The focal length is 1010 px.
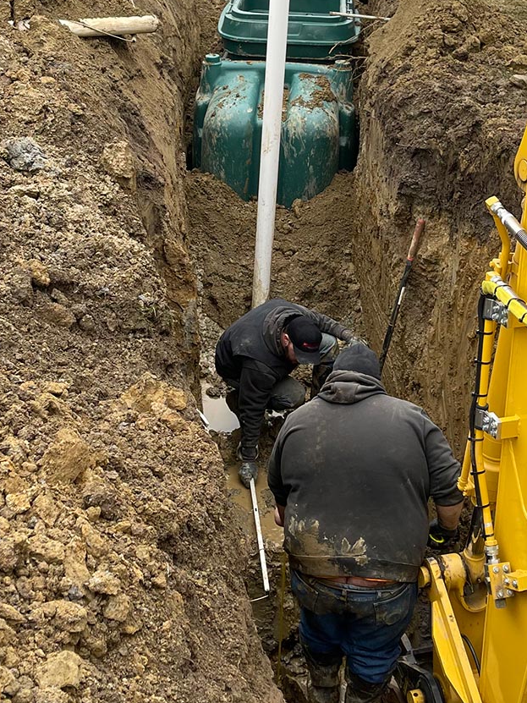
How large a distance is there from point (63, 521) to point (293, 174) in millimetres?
5537

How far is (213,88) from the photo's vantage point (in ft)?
26.7

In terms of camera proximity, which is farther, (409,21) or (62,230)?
(409,21)

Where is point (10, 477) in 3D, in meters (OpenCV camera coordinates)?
(-0.75, 0.36, 3.08)

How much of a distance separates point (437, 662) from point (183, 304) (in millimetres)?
2677

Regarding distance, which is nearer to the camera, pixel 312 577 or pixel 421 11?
pixel 312 577

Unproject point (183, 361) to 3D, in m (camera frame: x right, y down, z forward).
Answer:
(-0.42, 0.04, 5.33)

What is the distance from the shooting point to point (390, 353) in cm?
694

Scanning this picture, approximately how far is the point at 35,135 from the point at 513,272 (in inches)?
101

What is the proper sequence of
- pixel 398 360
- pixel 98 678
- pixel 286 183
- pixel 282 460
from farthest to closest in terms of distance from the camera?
1. pixel 286 183
2. pixel 398 360
3. pixel 282 460
4. pixel 98 678

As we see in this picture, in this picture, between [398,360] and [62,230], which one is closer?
[62,230]

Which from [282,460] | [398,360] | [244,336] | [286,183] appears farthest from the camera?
[286,183]

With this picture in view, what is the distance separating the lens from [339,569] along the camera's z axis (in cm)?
428

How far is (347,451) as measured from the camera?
13.6 ft

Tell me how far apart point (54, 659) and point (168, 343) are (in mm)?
2197

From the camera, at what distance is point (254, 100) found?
26.0 ft

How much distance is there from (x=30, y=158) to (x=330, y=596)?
7.84ft

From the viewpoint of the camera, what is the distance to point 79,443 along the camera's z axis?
3.30m

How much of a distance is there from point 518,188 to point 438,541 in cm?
200

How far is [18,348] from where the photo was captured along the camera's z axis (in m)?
3.85

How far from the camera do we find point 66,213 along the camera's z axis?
4.59 metres

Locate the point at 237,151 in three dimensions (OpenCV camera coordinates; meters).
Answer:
(-0.21, -1.62, 8.05)

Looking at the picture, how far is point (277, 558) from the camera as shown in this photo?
20.0ft
